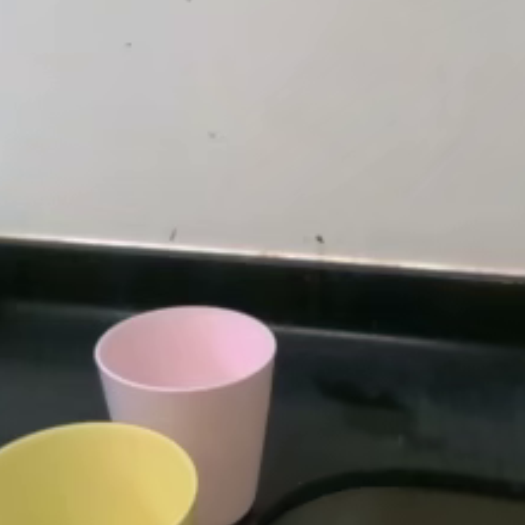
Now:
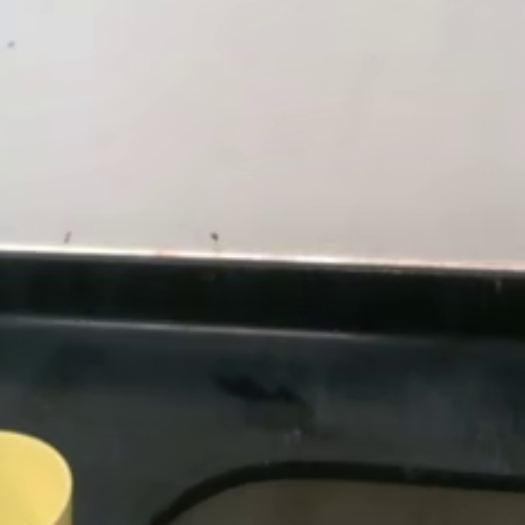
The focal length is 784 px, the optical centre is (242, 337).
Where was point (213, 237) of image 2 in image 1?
[318, 240]
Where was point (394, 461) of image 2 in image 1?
[501, 475]
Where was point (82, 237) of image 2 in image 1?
[187, 235]
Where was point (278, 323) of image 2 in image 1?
[379, 328]
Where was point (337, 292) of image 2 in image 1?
[442, 300]
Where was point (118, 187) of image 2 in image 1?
[225, 187]
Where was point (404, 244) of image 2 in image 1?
[514, 254]
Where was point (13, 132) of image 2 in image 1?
[126, 130]
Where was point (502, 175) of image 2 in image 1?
out of view
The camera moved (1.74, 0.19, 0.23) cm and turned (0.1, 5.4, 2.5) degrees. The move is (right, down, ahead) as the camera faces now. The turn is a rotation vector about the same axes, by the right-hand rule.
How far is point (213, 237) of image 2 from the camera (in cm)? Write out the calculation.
In image 1: (318, 240)
Lens distortion: small
With the camera's turn undone = (318, 240) rotated by (-0.1, -5.4, -2.5) degrees = (240, 240)
Disparity in x = 240 - 213 = 27 px
Pixels from centre = 240 - 242 = -2 px
Depth = (focal length * move right - pixels from centre * move ahead) / disparity = (784 * 1.74 - (-2) * 0.23) / 27 = (1364.16 - (-0.46)) / 27 = 1364.62 / 27 = 50.5 cm
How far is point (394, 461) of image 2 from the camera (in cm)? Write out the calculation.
In image 1: (501, 475)
Lens distortion: small
With the camera's turn undone = (501, 475) rotated by (-0.1, -5.4, -2.5) degrees = (427, 463)
Disparity in x = 427 - 394 = 33 px
Pixels from centre = 427 - 242 = 185 px
Depth = (focal length * move right - pixels from centre * move ahead) / disparity = (784 * 1.74 - 185 * 0.23) / 33 = (1364.16 - 42.55) / 33 = 1321.61 / 33 = 40.0 cm
